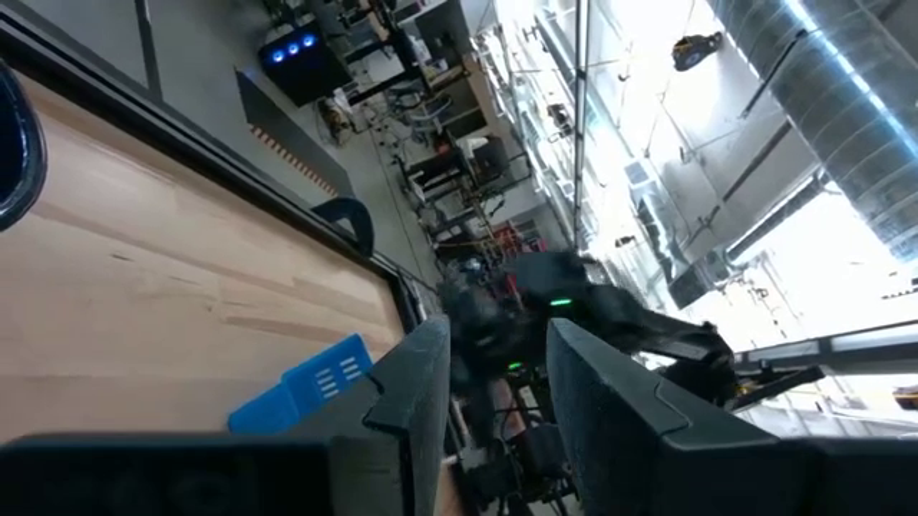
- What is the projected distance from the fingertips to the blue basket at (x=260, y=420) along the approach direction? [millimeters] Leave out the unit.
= 152
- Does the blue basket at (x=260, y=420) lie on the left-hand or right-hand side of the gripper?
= left
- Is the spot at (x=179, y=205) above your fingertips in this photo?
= yes
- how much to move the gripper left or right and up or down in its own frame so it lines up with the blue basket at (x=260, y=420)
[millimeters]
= 143 to the left, then 145 down
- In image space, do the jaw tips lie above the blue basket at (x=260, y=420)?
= yes
